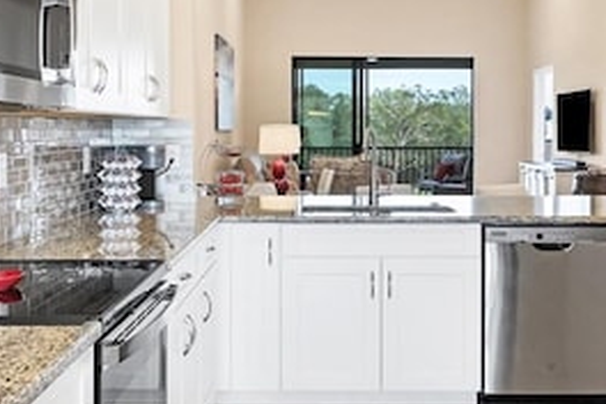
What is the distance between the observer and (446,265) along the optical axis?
3.78 metres

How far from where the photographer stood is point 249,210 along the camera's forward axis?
157 inches

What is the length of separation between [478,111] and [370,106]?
120cm

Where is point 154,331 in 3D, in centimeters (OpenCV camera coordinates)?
(-37, 32, 219)

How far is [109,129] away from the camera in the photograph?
3980mm

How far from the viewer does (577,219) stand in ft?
12.2

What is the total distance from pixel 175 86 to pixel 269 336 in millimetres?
1195

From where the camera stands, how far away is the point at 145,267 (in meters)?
2.28

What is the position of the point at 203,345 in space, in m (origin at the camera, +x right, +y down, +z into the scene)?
(-0.37, 0.52, 3.26)

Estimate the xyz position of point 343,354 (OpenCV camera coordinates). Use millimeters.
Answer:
(175, 656, 3828)

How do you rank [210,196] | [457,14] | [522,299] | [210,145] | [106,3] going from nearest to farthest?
[106,3]
[522,299]
[210,196]
[210,145]
[457,14]

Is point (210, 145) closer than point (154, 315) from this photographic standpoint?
No

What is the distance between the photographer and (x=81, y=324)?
63.4 inches

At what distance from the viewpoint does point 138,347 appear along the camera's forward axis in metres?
1.99

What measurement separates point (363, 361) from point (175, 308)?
1375 mm

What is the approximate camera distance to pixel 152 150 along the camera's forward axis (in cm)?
399

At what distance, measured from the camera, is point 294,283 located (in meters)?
3.80

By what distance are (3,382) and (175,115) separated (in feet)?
9.03

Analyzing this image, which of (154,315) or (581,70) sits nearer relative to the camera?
(154,315)

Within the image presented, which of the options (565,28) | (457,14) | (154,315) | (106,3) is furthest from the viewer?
(457,14)

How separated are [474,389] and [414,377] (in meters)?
0.27

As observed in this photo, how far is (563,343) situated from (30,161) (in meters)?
2.35

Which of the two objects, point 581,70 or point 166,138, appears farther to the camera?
point 581,70
